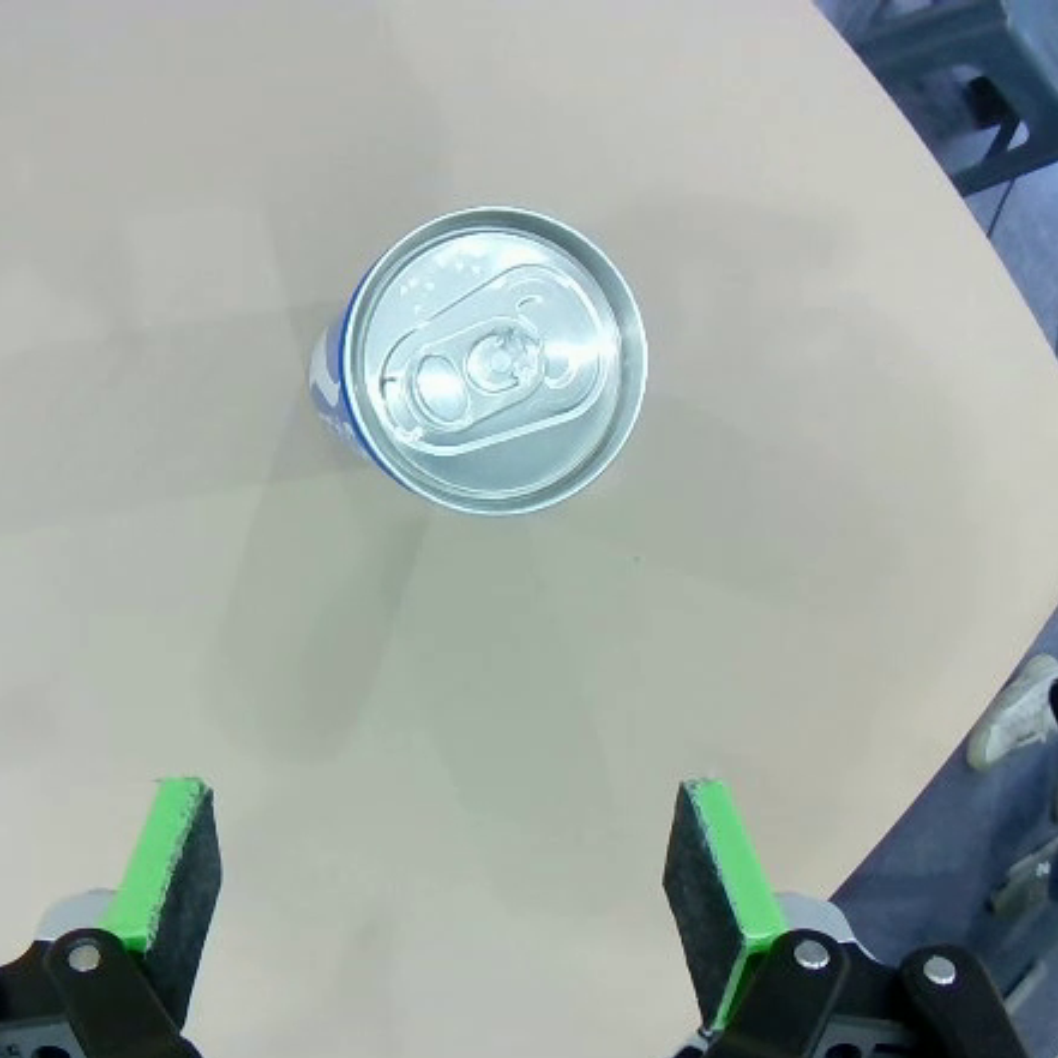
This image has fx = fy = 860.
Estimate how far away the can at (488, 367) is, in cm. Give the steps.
True size ≈ 5.2 cm
Endpoints: (401, 484), (584, 240)
Size in pixels = sqrt((584 - 401)^2 + (484 - 240)^2) = 305 px
Distance = focal length * true size / size in pixels = 860 * 5.2 / 305 = 14.7 cm
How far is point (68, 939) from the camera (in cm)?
8.9
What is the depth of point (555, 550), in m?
0.287
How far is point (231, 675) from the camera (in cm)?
27.3
